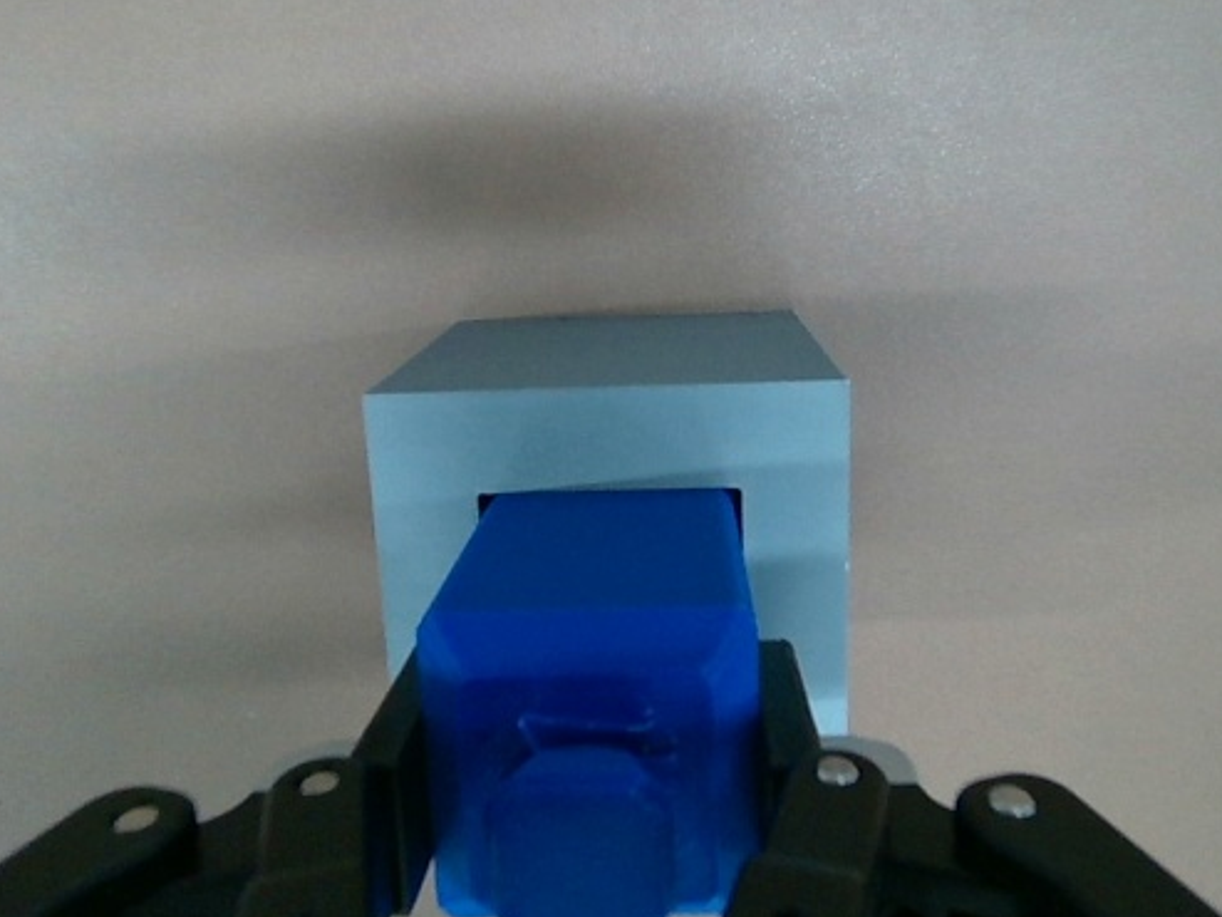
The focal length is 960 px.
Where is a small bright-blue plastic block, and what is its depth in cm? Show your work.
Pixel: (591, 633)
Edges: (425, 710), (757, 710)
Apparent size = 757 - 425 = 332 px
Real size ≈ 4.4 cm
Depth = focal length · real size / apparent size = 960 · 4.4 / 332 = 12.7 cm
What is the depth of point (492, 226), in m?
0.249
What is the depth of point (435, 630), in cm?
13.1
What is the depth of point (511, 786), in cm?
11.8
